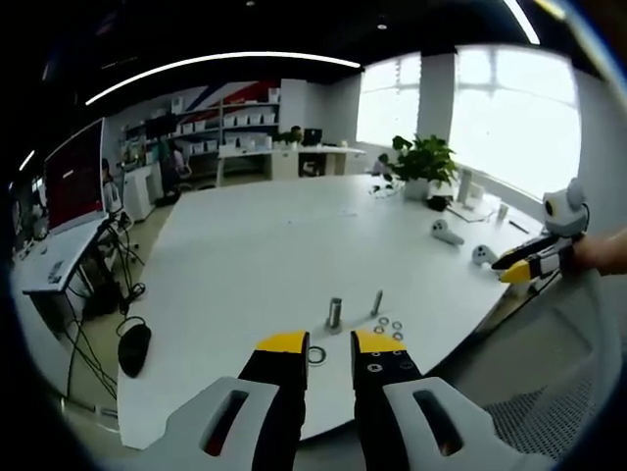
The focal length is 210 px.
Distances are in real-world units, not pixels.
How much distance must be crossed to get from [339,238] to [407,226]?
28.2 cm

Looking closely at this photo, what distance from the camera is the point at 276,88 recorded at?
4313 mm

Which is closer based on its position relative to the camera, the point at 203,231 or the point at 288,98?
the point at 203,231

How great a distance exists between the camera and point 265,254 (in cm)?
52.1

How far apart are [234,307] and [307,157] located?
3.92 metres

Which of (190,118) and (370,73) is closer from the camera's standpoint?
(370,73)

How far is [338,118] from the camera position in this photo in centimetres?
467.1

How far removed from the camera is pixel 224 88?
3950mm

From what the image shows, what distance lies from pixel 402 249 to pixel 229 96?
233.31 inches

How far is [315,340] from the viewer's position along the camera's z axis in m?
0.32

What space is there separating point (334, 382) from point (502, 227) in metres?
1.12

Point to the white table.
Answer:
[254,256]

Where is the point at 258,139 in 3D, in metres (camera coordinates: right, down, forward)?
(-1.174, -1.677, 3.074)

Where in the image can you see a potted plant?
(428, 164)

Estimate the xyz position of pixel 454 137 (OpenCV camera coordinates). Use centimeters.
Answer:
(175.7, -141.2, 224.5)

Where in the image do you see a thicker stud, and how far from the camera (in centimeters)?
(334, 313), 31.1 centimeters

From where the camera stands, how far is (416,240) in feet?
2.07

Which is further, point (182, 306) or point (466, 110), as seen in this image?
point (466, 110)

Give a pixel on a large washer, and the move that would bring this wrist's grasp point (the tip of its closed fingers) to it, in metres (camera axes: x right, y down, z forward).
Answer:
(316,354), offset (-0.015, 0.130, 0.166)

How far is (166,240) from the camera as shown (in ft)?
1.76

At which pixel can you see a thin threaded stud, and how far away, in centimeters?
(376, 303), 34.8 centimeters

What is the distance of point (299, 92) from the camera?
4638 millimetres
